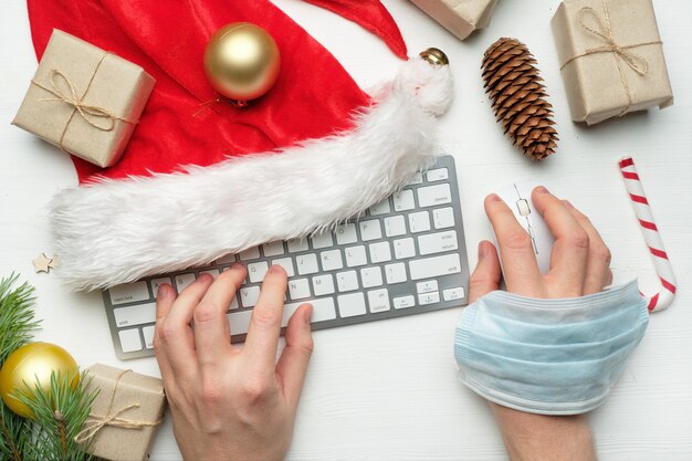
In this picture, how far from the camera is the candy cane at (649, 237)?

Looks like 0.703 meters.

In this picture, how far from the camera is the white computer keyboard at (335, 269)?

Looks like 0.685 meters.

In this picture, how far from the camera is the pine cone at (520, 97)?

Looks like 0.666 meters.

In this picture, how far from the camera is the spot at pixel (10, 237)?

Looks like 0.696 meters.

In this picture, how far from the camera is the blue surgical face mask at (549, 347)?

Looks like 0.645 meters.

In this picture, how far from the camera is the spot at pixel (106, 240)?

Looks like 0.654 meters.

